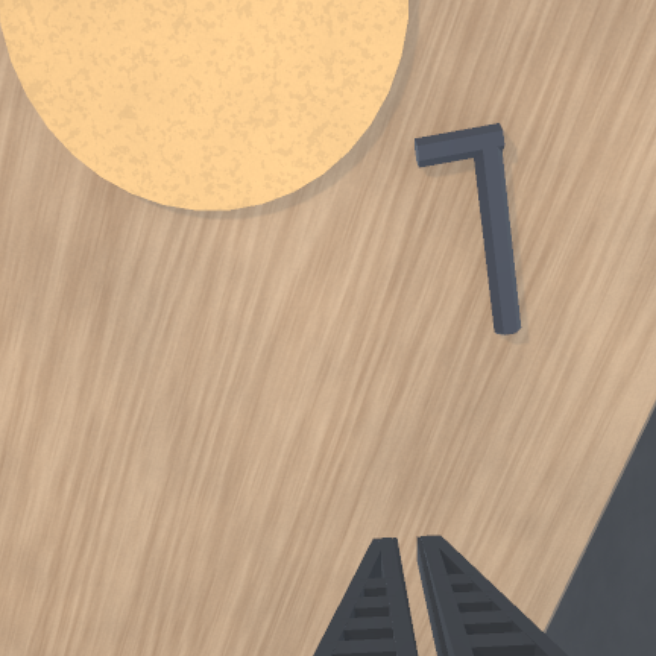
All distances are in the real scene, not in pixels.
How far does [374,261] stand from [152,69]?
75 mm

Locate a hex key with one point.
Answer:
[491, 210]

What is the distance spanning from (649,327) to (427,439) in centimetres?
7.0

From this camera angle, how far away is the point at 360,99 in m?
0.19

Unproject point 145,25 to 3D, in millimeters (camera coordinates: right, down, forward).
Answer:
(-45, -74, 181)

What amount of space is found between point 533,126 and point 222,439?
122 millimetres

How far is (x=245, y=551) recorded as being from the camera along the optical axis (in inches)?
8.76

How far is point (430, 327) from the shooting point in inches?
8.07

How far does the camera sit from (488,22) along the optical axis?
7.29 inches

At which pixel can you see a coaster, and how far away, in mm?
(204, 44), 182 mm

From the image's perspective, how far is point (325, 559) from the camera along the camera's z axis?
22.3cm

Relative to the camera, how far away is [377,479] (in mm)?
217

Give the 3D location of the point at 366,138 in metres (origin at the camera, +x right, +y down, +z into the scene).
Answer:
(0.010, -0.049, 0.192)

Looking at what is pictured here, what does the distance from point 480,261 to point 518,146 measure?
32 mm

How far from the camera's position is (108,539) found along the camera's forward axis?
0.22 metres

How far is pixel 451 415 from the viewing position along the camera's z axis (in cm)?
21.2
